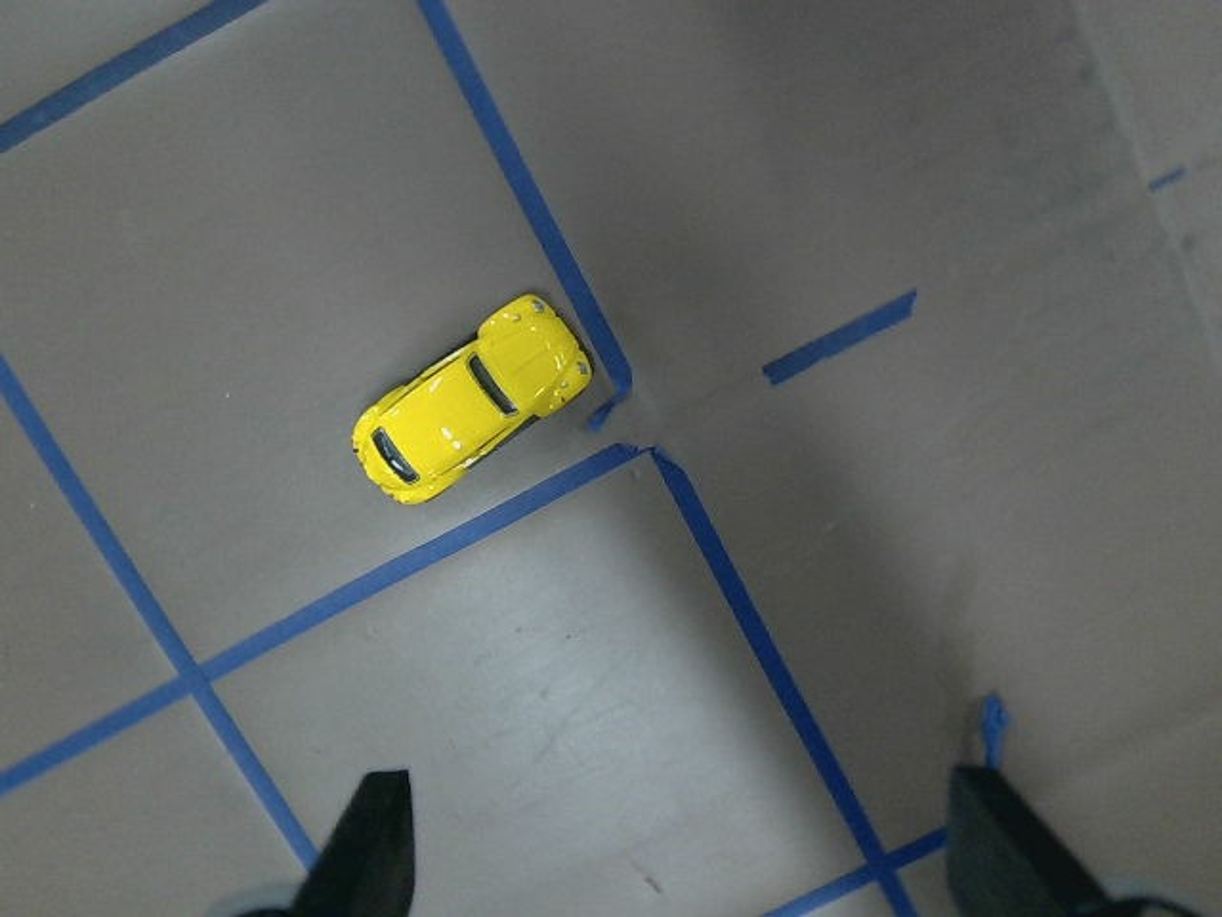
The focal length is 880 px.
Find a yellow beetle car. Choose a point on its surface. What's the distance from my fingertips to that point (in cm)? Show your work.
Where the fingertips would meet: pixel (684, 779), depth ~ 16.0 cm
Yellow beetle car: pixel (524, 363), depth ~ 36.3 cm
Ahead = object depth - fingertip depth = 36.3 - 16.0 = 20.3 cm
Right of the fingertips ~ -5.1 cm
Down from the fingertips ~ -9.7 cm
Straight-line distance = sqrt(ahead**2 + right**2 + down**2) = sqrt(20.3**2 + (-5.1)**2 + (-9.7)**2) = 23.1 cm
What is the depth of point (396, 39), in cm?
36.7
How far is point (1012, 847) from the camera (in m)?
0.12
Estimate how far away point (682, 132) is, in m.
0.38
